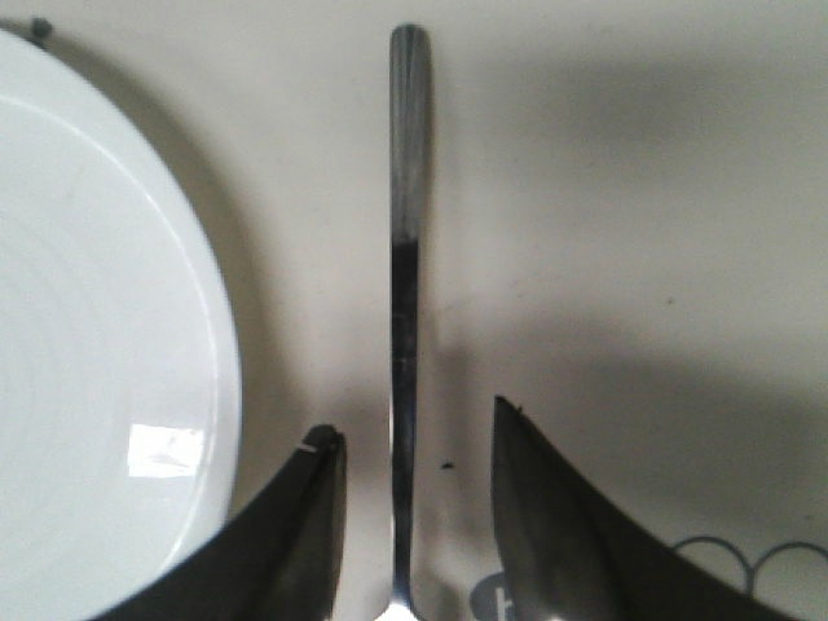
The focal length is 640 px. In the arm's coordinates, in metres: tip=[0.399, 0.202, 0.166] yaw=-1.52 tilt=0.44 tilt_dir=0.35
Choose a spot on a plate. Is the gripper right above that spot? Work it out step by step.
Plate: pixel (119, 356)
Spot straight below the gripper: (449, 434)
Offset right in the picture ~ -0.082 m
Offset up in the picture ~ 0.021 m
Picture right, in the arm's axes = (cos(yaw), sin(yaw)) = (cos(-1.52), sin(-1.52)) = (0.051, -0.999)
Picture up, in the arm's axes = (-sin(yaw), cos(yaw)) = (0.999, 0.051)
Move = offset right * picture right + offset up * picture up = -0.082 * (0.051, -0.999) + 0.021 * (0.999, 0.051) = (0.017, 0.083) m
New position = tip + move = (0.399, 0.202) + (0.017, 0.083) = (0.416, 0.285) m
Length of the move = sqrt(0.017**2 + 0.083**2) = 0.085 m
Lined up (within 0.02 m)? 0.085 >= 0.02, so no
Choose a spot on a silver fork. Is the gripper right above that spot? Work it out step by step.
Silver fork: pixel (409, 42)
Spot straight below the gripper: (449, 434)
Offset right in the picture ~ -0.006 m
Offset up in the picture ~ 0.097 m
Picture right, in the arm's axes = (cos(yaw), sin(yaw)) = (cos(-1.52), sin(-1.52)) = (0.051, -0.999)
Picture up, in the arm's axes = (-sin(yaw), cos(yaw)) = (0.999, 0.051)
Move = offset right * picture right + offset up * picture up = -0.006 * (0.051, -0.999) + 0.097 * (0.999, 0.051) = (0.097, 0.011) m
New position = tip + move = (0.399, 0.202) + (0.097, 0.011) = (0.496, 0.213) m
Length of the move = sqrt(0.097**2 + 0.011**2) = 0.098 m
Lined up (within 0.02 m)? 0.098 >= 0.02, so no
